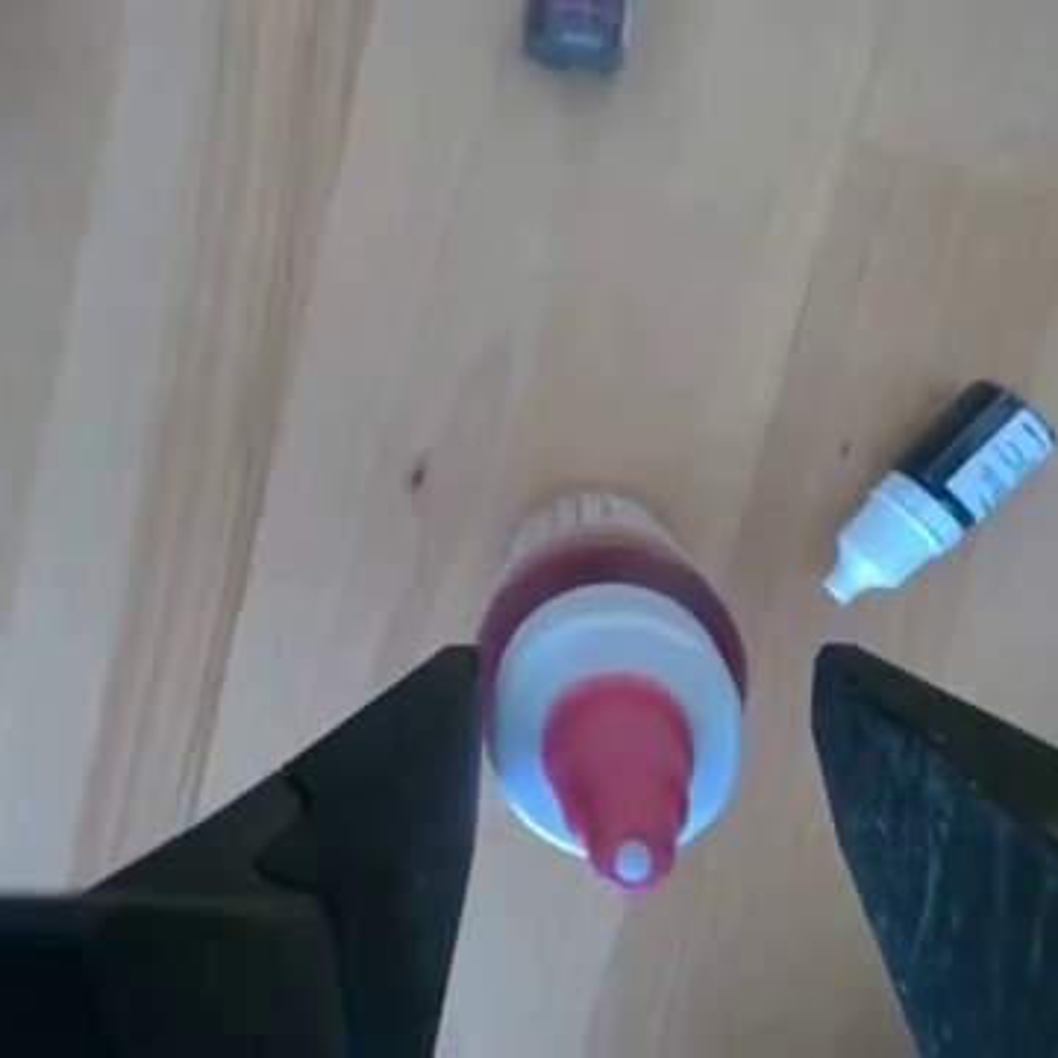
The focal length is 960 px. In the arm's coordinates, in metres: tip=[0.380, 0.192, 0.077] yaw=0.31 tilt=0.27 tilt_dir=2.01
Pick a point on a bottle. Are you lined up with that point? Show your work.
Bottle: at (612, 692)
Where the gripper would land: (643, 688)
Offset right in the image ~ -0.003 m
Offset up in the image ~ 0.003 m
Image right, in the arm's axes = (cos(yaw), sin(yaw)) = (cos(0.31), sin(0.31)) = (0.952, 0.305)
Image up, in the arm's axes = (-sin(yaw), cos(yaw)) = (-0.305, 0.952)
Move = offset right * image right + offset up * image up = -0.003 * (0.952, 0.305) + 0.003 * (-0.305, 0.952) = (-0.004, 0.002) m
Target = tip + move = (0.380, 0.192) + (-0.004, 0.002) = (0.376, 0.194) m
Distance to move = sqrt((-0.004)**2 + 0.002**2) = 0.004 m
Lined up (within 0.02 m)? 0.004 < 0.02, so yes
